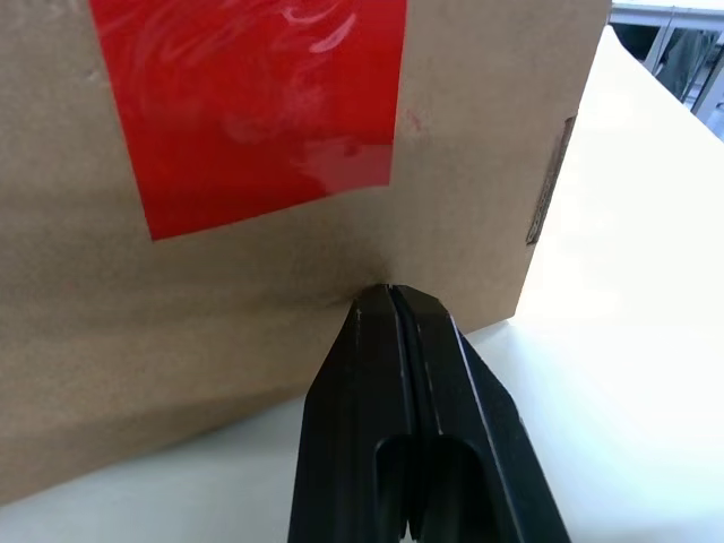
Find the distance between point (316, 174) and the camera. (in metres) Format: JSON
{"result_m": 0.074}
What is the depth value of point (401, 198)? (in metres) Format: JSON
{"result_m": 0.085}
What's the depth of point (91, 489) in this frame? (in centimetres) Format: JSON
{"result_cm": 9.2}
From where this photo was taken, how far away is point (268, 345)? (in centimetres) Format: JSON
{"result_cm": 9.2}
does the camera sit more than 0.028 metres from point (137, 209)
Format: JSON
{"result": true}
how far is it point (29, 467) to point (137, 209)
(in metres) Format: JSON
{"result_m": 0.060}
